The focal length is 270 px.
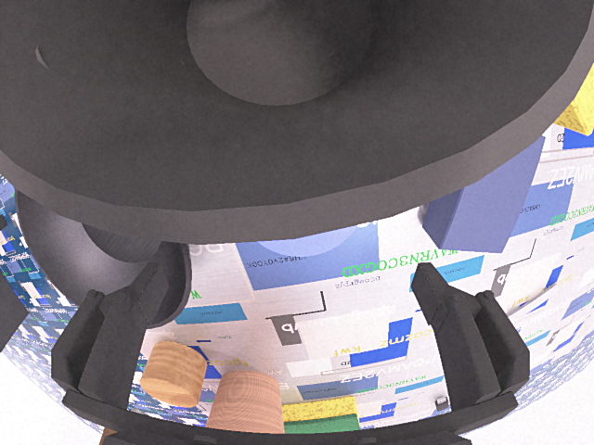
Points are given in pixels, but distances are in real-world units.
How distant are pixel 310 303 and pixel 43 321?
2134 millimetres

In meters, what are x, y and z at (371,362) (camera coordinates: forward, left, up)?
(0.215, -0.067, -0.126)

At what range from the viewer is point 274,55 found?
101 millimetres

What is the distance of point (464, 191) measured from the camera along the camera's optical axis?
10.9cm

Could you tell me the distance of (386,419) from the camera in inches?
11.83

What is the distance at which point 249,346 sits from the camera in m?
0.199

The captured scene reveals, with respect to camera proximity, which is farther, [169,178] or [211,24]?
[211,24]

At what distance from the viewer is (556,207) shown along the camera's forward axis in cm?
14.0

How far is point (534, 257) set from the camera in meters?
0.163

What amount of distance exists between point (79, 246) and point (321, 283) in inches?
6.50

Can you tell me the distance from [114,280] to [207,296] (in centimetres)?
6.6

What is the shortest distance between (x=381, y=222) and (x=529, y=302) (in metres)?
0.200

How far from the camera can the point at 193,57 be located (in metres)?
0.099

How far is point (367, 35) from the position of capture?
0.096 m

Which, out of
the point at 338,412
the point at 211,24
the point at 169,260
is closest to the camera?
the point at 211,24

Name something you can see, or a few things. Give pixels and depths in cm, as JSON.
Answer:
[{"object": "block", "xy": [484, 207], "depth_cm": 11.3}, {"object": "cup", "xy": [247, 403], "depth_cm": 18.5}, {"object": "cylinder", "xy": [174, 374], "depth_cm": 17.4}, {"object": "plug", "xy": [442, 403], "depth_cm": 27.1}, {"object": "sponge", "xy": [321, 416], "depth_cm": 23.3}]

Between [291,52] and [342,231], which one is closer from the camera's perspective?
[291,52]

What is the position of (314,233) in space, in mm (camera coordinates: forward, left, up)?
(20, -1, -1)
